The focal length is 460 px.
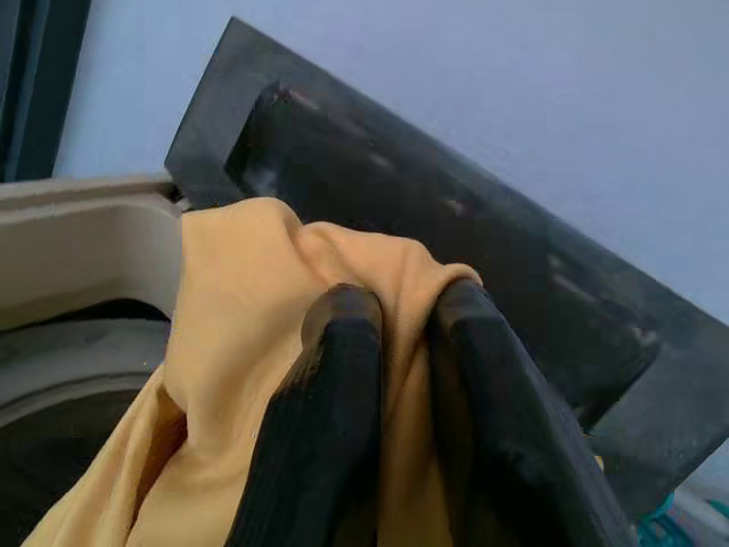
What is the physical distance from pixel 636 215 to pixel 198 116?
0.365 m

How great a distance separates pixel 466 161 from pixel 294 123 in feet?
0.427

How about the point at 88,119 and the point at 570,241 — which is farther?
the point at 88,119

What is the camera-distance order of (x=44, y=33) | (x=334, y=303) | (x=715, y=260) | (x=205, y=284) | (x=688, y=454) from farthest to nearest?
(x=44, y=33) > (x=715, y=260) > (x=688, y=454) > (x=205, y=284) > (x=334, y=303)

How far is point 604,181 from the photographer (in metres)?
0.381

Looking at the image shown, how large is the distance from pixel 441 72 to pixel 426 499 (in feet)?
1.394

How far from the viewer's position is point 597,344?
289 millimetres

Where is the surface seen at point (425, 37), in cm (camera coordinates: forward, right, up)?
(43.4, 5.8, 21.8)

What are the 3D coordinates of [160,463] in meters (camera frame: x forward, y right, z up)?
(0.104, -0.047, -0.045)

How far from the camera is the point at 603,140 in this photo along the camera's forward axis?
37.7 cm

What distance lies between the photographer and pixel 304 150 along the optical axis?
0.343 meters

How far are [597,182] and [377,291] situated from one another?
0.361 m

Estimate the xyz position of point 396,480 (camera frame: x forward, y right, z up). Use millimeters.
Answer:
(72, 5, -34)

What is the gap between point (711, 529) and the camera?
34.3 centimetres

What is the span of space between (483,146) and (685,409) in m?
0.261

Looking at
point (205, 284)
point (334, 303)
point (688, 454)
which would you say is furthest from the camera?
point (688, 454)

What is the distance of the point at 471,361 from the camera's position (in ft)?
0.214

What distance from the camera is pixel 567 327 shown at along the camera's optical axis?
29.5cm

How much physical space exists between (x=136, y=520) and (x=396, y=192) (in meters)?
0.259

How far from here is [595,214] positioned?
38.7 cm

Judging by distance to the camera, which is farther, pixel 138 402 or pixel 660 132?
pixel 660 132

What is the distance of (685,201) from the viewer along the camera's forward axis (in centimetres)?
35.8
